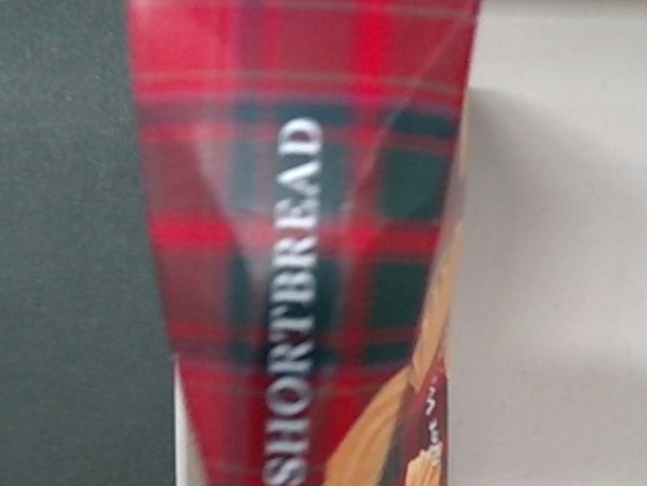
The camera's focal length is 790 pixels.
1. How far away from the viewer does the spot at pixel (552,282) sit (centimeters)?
21.2 cm
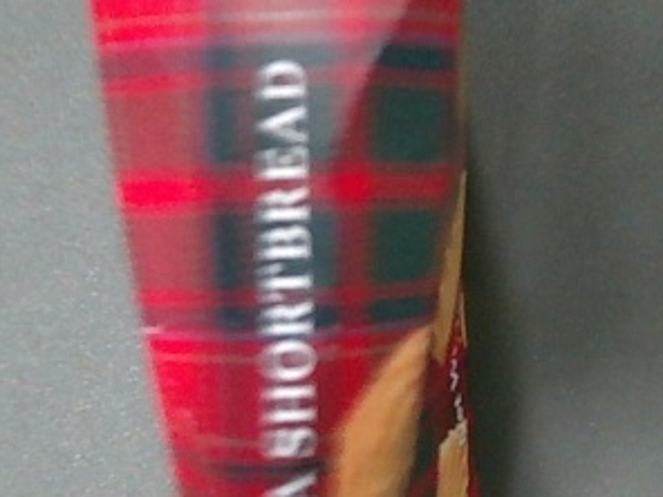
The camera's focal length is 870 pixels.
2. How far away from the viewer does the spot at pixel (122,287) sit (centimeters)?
20.1 cm
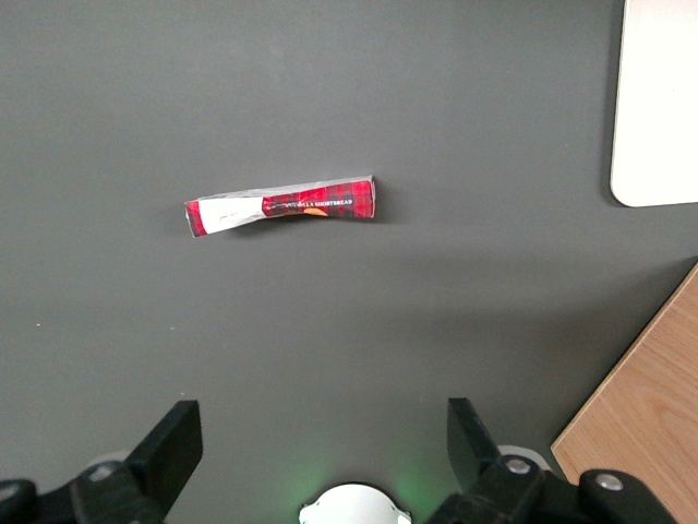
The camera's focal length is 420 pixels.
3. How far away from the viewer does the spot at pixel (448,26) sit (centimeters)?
49.6 cm
